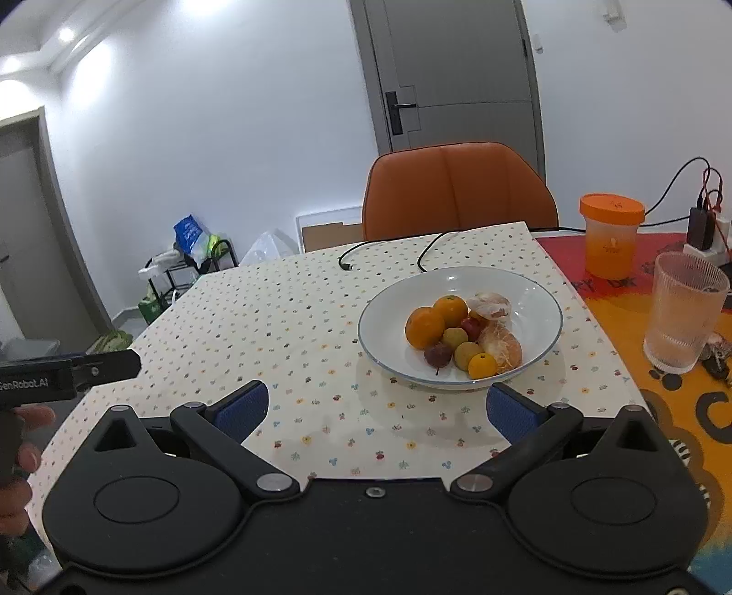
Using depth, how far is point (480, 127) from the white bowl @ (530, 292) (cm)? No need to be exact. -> Approx. 153 centimeters.
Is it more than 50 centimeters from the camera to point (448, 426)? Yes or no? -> No.
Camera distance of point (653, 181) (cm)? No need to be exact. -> Approx. 72 centimeters.
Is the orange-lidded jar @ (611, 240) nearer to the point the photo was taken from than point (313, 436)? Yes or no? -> No.
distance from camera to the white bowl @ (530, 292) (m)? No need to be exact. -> Approx. 0.36 meters.
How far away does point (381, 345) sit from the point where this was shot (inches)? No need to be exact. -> Approx. 14 inches.
